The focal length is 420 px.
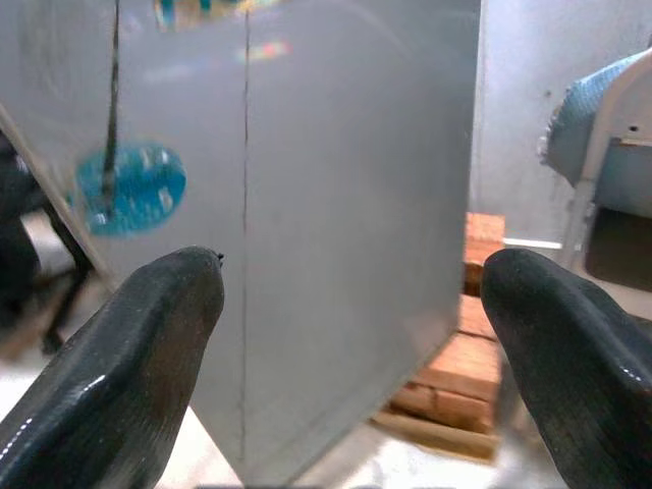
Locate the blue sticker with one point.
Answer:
[131,187]

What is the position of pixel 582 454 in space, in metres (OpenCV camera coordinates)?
(0.041, 0.034, 0.067)

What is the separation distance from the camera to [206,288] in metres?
0.088

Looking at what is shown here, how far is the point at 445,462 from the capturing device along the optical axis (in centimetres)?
79.4

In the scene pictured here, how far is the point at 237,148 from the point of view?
1.061 ft

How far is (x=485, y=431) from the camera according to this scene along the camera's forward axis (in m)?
0.770

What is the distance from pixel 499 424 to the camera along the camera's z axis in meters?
0.821

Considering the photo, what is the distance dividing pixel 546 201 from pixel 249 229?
0.832 metres

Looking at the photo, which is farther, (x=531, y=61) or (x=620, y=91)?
(x=531, y=61)

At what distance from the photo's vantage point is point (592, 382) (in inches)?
2.49

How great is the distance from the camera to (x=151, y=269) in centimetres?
7.9

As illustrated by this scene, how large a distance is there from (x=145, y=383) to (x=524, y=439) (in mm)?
910

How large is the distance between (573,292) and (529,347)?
0.015 m

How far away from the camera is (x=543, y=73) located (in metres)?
0.831

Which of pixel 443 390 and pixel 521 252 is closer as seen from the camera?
pixel 521 252

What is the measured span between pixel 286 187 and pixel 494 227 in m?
0.699

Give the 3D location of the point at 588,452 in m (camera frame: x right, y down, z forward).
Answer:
(0.041, 0.033, 0.065)

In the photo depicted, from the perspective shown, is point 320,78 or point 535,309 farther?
point 320,78
